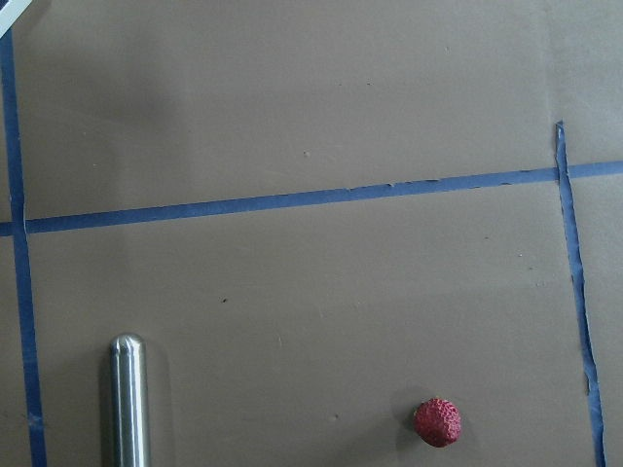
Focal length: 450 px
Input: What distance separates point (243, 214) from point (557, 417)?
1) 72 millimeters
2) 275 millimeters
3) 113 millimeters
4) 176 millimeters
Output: 2
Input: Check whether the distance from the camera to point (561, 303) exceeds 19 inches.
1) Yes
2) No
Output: 2
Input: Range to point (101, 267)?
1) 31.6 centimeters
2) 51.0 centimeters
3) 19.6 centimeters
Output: 1
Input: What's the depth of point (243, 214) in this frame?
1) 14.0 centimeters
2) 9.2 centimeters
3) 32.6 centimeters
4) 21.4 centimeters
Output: 3
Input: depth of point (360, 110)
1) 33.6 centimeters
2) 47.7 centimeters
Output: 1
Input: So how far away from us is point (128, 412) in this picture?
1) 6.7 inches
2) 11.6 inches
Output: 2
